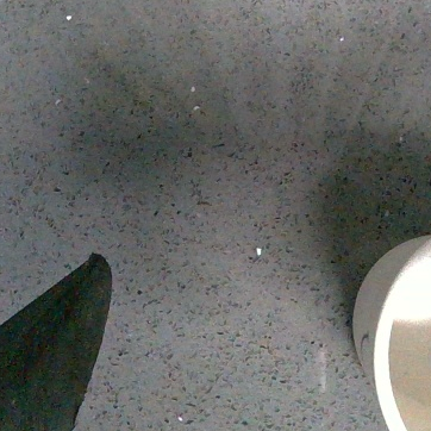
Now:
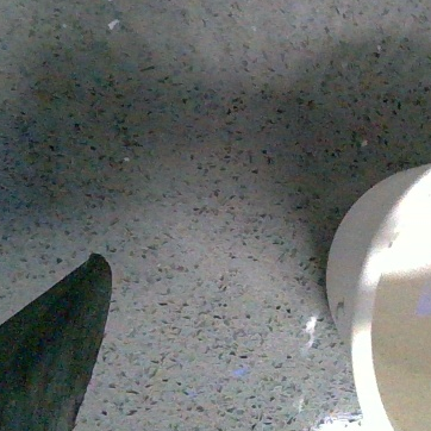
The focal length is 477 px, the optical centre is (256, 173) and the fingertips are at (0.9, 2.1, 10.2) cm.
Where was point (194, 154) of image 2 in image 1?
[252, 214]
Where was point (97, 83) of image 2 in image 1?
[179, 154]
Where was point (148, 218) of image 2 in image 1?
[212, 263]
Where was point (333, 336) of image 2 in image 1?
[357, 369]
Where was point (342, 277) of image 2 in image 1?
[367, 313]
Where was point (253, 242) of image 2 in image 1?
[294, 287]
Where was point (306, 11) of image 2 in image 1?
[344, 108]
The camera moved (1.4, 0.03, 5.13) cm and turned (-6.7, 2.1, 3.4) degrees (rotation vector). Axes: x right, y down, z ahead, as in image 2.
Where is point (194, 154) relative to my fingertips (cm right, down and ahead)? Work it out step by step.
In image 1: (252, 214)
Lens distortion: small
With the camera's turn undone = (252, 214) rotated by (6.7, -2.1, -3.4) degrees = (235, 159)
Parallax in x = 235 − 194 = 41 px
Pixels from centre = 235 − 256 = -21 px
Depth = (focal length × move right − pixels from centre × move ahead) ÷ parallax = (477 × 1.4 − (-21) × 5.13) ÷ 41 = (667.8 − (-107.73)) ÷ 41 = 775.53 ÷ 41 = 18.9 cm
Right of the camera = (x − centre x) × depth ÷ focal length = (194 − 256) × 18.9 ÷ 477 = -2.5 cm
Down from the camera = (y − centre y) × depth ÷ focal length = (154 − 173) × 18.9 ÷ 477 = -0.8 cm
From the fingertips = (right, down, depth) − fingertips = (-2.5, -0.8, 18.9) − (0.9, 2.1, 10.2) = (-3.4, -2.9, 8.7) cm
Between the fingers? no
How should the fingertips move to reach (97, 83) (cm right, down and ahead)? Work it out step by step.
In image 1: (179, 154)
Lens distortion: small
With the camera's turn undone = (179, 154) rotated by (6.7, -2.1, -3.4) degrees = (157, 103)
Parallax in x = 157 − 97 = 60 px
Pixels from centre = 157 − 256 = -99 px
Depth = (focal length × move right − pixels from centre × move ahead) ÷ parallax = (477 × 1.4 − (-99) × 5.13) ÷ 60 = (667.8 − (-507.87)) ÷ 60 = 1175.67 ÷ 60 = 19.6 cm
Right of the camera = (x − centre x) × depth ÷ focal length = (97 − 256) × 19.6 ÷ 477 = -6.5 cm
Down from the camera = (y − centre y) × depth ÷ focal length = (83 − 173) × 19.6 ÷ 477 = -3.7 cm
From the fingertips = (right, down, depth) − fingertips = (-6.5, -3.7, 19.6) − (0.9, 2.1, 10.2) = (-7.4, -5.8, 9.4) cm
Between the fingers? no
